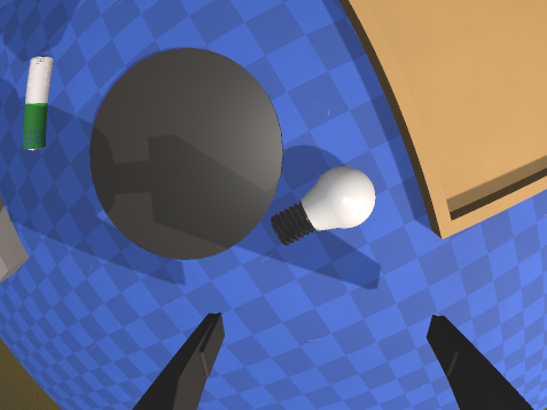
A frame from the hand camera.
The camera's distance to the bulb at pixel [328, 205] comes out to 10.2cm.
The battery at pixel [37, 102] has a depth from the camera of 11.5cm.
The z-distance from the camera to the coaster at pixel [186, 154] is 12.2cm.
In camera coordinates, the tray at pixel [495, 55] has a depth of 9.5cm.
The straight-line distance between the coaster at pixel [186, 154] and the bulb at pixel [328, 205] is 6.4cm.
Looking at the surface at [275, 111] and the surface at [303, 328], the one further back is the surface at [303, 328].
